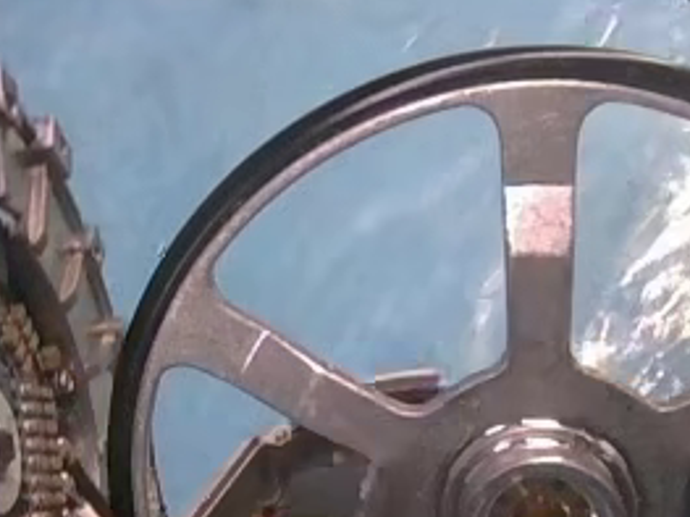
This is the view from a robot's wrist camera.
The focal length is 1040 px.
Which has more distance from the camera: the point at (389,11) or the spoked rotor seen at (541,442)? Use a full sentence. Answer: Of the spoked rotor seen at (541,442) and the point at (389,11), the one farther from the camera is the point at (389,11).
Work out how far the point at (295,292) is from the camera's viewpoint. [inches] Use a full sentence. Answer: The point at (295,292) sits 10.2 in from the camera.
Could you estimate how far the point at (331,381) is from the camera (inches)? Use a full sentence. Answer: The distance between the lens and the point at (331,381) is 3.8 in.
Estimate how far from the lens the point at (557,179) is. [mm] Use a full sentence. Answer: The camera is separated from the point at (557,179) by 90 mm.
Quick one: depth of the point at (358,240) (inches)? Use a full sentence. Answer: The depth of the point at (358,240) is 10.8 in.
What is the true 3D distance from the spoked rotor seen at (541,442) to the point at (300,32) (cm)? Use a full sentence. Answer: Going straight from the spoked rotor seen at (541,442) to the point at (300,32) covers 28.4 cm.
